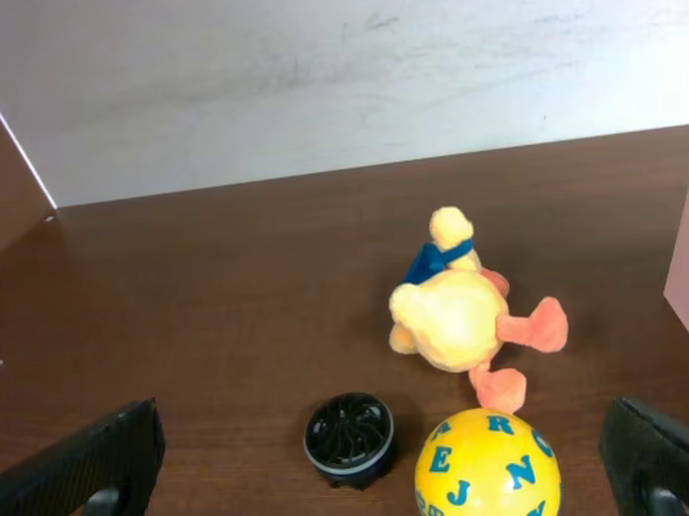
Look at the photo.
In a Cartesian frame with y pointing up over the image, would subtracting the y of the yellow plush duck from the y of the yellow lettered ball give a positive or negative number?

negative

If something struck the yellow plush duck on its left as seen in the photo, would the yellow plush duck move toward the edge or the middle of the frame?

the edge

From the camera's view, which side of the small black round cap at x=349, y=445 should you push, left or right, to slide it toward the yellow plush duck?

left

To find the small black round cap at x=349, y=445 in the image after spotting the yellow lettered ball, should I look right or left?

left

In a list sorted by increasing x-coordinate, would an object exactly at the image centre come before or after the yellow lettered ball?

before

